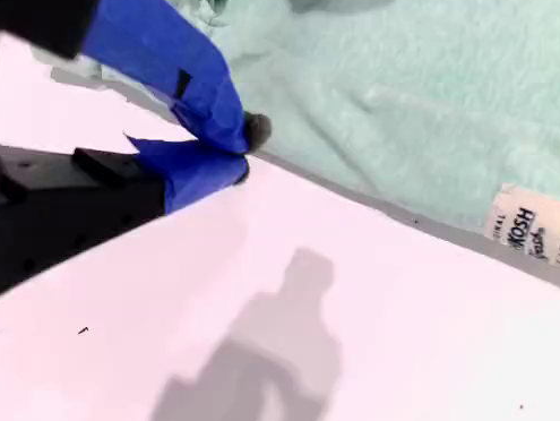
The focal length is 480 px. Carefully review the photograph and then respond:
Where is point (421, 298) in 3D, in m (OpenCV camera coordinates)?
(0.037, 0.025, 0.130)

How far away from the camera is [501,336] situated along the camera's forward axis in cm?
11.8

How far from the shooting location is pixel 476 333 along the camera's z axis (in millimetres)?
121

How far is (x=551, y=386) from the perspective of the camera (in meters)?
0.110

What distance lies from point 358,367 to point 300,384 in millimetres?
18

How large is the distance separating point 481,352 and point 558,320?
0.062 feet

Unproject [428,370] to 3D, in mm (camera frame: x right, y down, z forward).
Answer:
(37, 43, 124)

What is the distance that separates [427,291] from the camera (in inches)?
5.11

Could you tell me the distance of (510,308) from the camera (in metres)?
0.118

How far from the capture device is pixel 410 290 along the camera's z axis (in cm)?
13.2

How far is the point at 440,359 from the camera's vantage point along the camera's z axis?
0.404 feet

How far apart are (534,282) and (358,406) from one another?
5.6 cm

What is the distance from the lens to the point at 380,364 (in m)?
0.130
